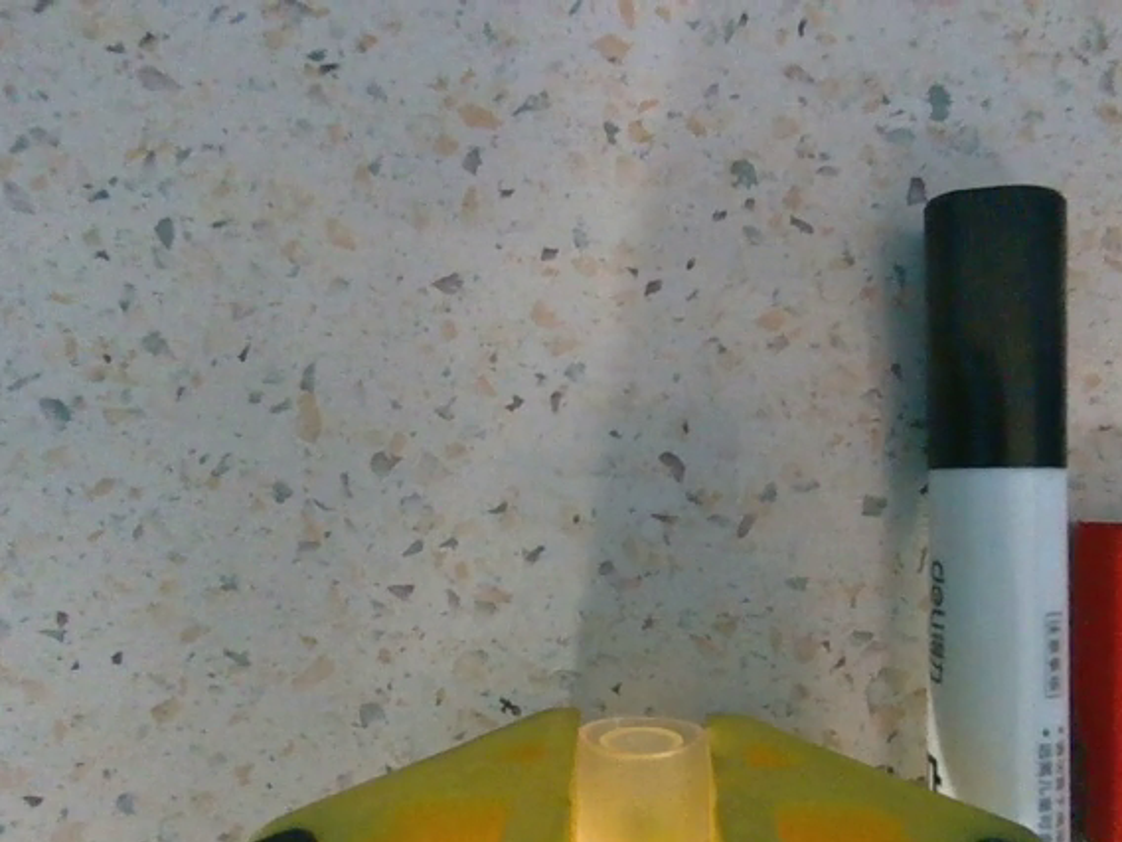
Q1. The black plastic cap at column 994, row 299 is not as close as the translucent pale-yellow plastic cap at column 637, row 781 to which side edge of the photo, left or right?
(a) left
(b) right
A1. a

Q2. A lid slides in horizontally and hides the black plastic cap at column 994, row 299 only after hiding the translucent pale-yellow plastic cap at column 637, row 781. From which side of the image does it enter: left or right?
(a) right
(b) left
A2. b

